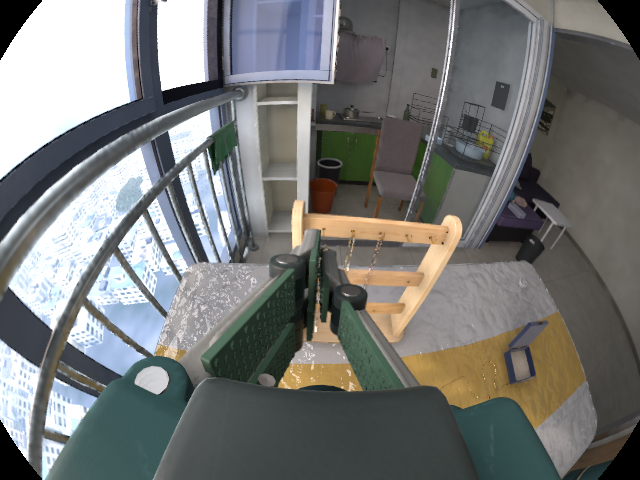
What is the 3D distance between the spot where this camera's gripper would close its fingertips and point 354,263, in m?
1.481

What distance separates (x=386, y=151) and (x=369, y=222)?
170.1cm

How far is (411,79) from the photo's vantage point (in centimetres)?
204.2

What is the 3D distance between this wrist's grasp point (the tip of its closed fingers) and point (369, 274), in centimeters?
18.3

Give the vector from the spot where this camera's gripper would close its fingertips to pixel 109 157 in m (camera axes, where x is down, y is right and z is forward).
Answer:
(-0.189, -0.415, 0.098)

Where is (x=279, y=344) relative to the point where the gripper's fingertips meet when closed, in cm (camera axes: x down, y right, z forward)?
(2.6, -1.9, -7.4)

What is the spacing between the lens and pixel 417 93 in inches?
85.02

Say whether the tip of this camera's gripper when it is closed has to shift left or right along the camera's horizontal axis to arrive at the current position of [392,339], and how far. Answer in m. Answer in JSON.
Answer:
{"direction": "right", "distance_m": 0.161}

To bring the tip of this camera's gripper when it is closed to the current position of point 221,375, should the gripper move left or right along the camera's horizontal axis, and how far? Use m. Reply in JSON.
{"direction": "left", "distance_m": 0.028}

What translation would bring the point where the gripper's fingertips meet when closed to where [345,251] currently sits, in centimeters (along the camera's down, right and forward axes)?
(6.4, 19.9, 154.1)

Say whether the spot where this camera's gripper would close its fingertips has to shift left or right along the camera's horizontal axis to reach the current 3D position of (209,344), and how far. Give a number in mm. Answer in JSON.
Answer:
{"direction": "left", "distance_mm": 32}

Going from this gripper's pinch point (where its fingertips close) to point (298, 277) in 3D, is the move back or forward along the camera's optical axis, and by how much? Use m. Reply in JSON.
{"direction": "back", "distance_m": 0.062}

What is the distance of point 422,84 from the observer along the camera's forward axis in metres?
2.069

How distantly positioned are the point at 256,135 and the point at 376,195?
61.67 inches

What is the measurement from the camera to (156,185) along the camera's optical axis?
47.3 cm

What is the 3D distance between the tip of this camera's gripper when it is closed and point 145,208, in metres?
0.513

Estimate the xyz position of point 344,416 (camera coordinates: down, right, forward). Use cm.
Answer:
(1.8, 0.3, 1.8)

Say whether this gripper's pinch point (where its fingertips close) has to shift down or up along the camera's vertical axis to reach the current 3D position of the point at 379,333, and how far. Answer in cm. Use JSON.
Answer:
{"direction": "down", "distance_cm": 1.9}

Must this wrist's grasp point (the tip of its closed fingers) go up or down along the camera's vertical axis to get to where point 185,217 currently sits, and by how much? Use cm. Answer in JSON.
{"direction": "up", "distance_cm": 11.9}

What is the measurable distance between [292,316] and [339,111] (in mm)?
2819
